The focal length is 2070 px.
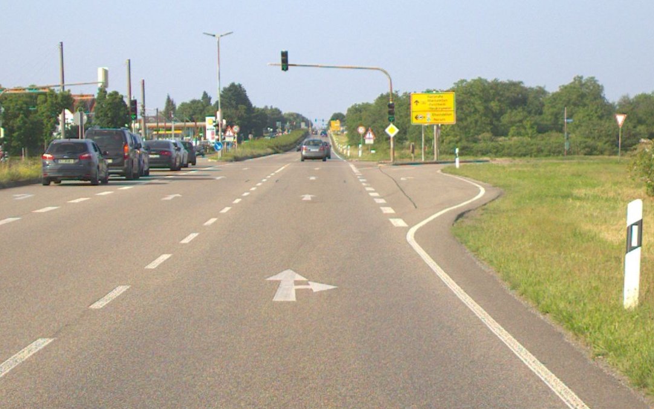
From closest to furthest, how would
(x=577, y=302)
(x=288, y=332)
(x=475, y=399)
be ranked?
(x=475, y=399)
(x=288, y=332)
(x=577, y=302)

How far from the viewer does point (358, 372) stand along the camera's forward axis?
13368mm

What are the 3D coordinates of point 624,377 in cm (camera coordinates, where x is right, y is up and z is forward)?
(189, -109, 1324)

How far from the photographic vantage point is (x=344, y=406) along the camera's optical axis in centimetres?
1164

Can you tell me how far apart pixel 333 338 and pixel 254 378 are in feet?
8.81

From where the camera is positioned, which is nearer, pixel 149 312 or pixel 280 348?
pixel 280 348

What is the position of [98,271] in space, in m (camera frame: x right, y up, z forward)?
(-2.54, -0.73, 22.97)

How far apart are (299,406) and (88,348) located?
11.6 feet

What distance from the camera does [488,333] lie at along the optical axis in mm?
16331

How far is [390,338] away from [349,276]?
6.98 m

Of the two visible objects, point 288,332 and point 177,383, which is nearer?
point 177,383

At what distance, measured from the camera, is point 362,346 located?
49.6ft

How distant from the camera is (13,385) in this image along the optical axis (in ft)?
40.9

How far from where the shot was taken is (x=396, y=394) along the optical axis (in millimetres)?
12289

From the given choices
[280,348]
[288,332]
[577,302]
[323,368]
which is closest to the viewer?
[323,368]

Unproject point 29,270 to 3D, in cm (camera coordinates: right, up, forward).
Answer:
(-333, -73, 2312)

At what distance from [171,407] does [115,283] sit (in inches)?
381

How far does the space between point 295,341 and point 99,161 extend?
5006 centimetres

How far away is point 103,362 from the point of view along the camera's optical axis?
13844mm

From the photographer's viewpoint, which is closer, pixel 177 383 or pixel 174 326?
pixel 177 383

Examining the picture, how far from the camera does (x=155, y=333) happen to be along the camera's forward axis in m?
16.0

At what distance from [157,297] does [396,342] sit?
439cm

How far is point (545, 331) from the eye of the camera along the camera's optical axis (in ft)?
53.7
